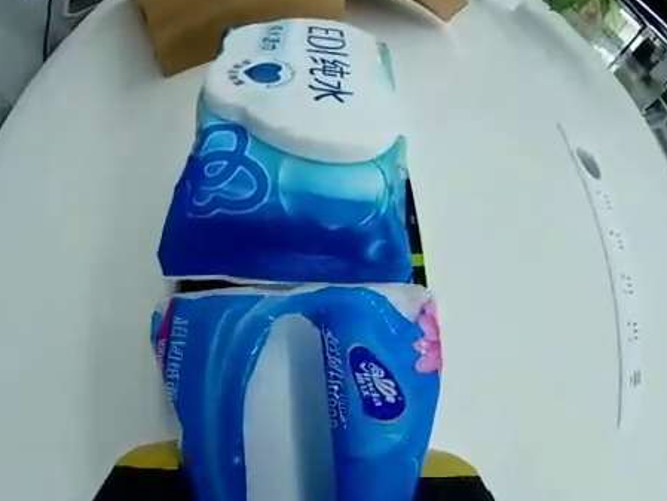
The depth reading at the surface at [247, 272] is 4.2 inches.
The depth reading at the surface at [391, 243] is 4.3 inches.
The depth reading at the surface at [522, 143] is 8.7 inches.
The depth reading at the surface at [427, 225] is 6.7 inches.
